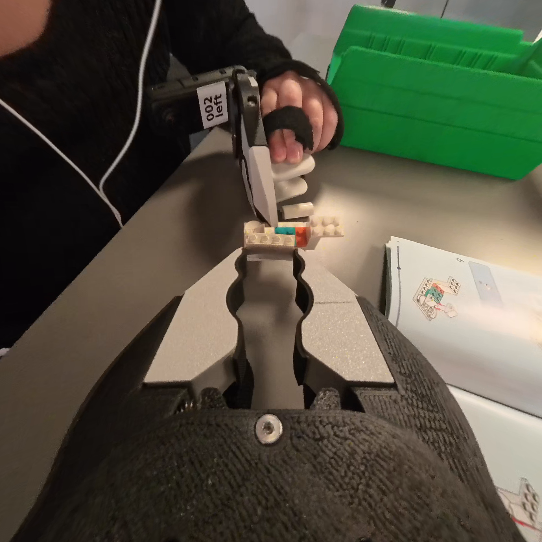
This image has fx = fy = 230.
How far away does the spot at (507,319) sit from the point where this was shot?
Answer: ~0.170 metres.
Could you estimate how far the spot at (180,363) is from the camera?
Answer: ~0.068 metres.
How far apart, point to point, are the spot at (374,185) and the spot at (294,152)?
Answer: ~0.141 metres.
